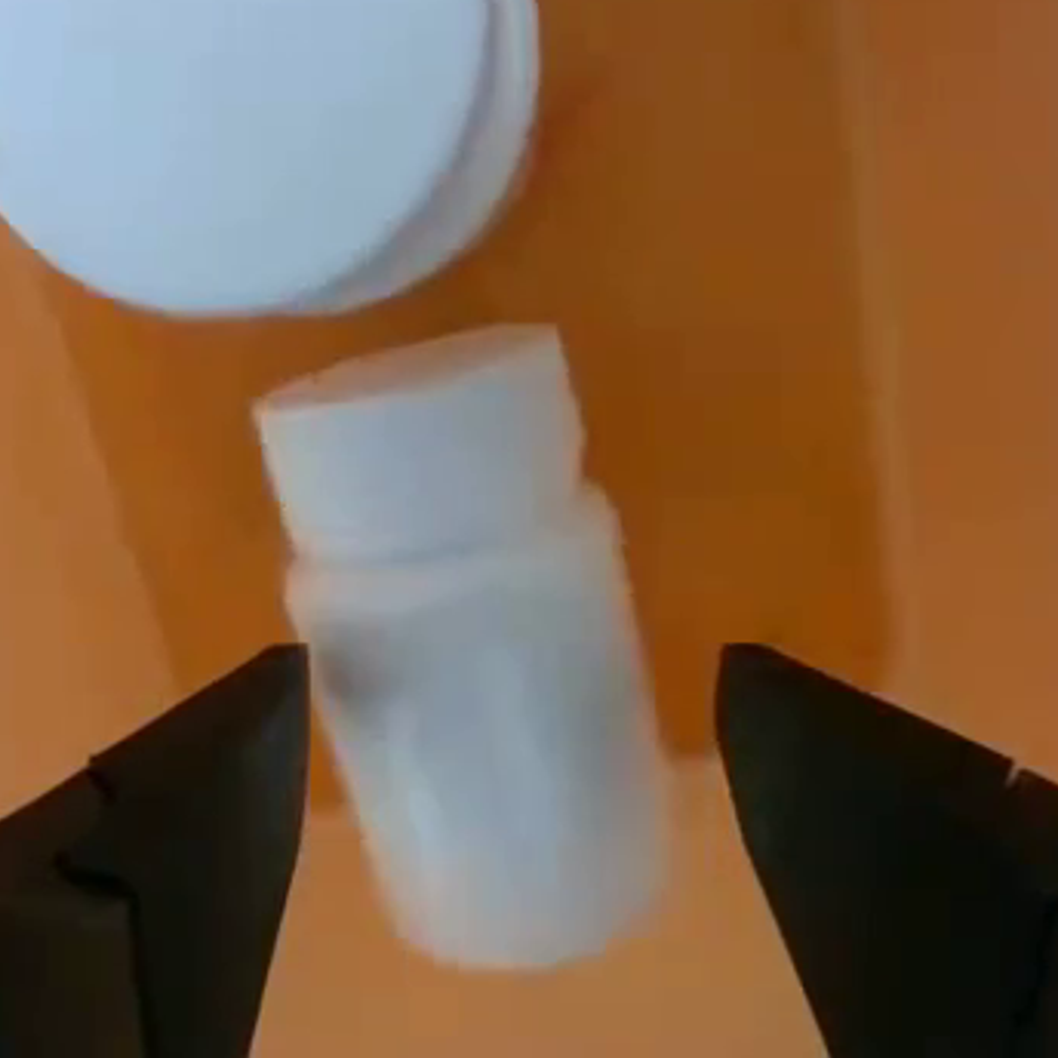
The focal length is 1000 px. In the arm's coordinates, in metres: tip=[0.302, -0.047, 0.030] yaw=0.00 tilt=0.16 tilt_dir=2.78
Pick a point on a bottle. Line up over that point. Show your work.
Bottle: pixel (472, 721)
Going straight down, the gripper lands at: (509, 682)
Error right in the picture ≈ -0.004 m
Error up in the picture ≈ 0.000 m
Picture right, in the arm's axes = (cos(yaw), sin(yaw)) = (cos(0.00), sin(0.00)) = (1.000, 0.000)
Picture up, in the arm's axes = (-sin(yaw), cos(yaw)) = (0.000, 1.000)
Move = error right · picture right + error up · picture up = -0.004 · (1.000, 0.000) + 0.000 · (0.000, 1.000) = (-0.004, 0.000) m
New position = tip + move = (0.302, -0.047) + (-0.004, 0.000) = (0.298, -0.047) m
Length of the move = √((-0.004)² + 0.000²) = 0.004 m
Lined up before moving (within 0.02 m)? 0.004 < 0.02, so yes
